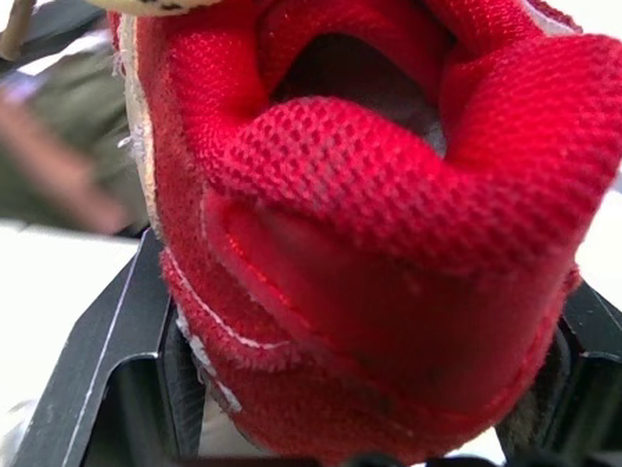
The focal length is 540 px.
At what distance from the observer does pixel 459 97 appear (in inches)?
2.48

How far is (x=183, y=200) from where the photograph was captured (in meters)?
0.061

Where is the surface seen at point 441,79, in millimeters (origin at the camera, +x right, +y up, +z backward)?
(16, 19, -68)

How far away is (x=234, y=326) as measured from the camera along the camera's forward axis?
0.062m

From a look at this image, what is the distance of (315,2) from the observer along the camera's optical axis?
0.065 meters

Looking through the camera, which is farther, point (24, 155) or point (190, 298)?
point (24, 155)

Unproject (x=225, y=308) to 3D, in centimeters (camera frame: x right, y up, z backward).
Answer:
(-1.0, -0.8, -6.2)

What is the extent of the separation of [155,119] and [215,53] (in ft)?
0.036

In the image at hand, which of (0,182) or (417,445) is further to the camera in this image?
(0,182)

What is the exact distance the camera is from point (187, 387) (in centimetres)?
7.3

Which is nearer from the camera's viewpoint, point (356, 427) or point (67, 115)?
point (356, 427)

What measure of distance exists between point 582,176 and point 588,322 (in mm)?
29

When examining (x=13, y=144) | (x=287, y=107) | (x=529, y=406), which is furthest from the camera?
(x=13, y=144)

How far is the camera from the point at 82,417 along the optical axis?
6.0 cm

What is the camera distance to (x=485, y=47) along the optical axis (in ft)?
0.201

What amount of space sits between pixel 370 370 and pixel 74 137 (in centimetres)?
91.4

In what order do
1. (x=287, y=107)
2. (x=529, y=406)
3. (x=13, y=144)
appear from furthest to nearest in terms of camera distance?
(x=13, y=144)
(x=529, y=406)
(x=287, y=107)

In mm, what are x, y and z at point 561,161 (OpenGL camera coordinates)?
(24, 7, -53)

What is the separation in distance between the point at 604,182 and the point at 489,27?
0.021 meters

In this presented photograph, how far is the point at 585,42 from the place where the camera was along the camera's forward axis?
2.17 inches

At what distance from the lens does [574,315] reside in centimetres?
7.5

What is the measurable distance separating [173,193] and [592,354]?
55 millimetres
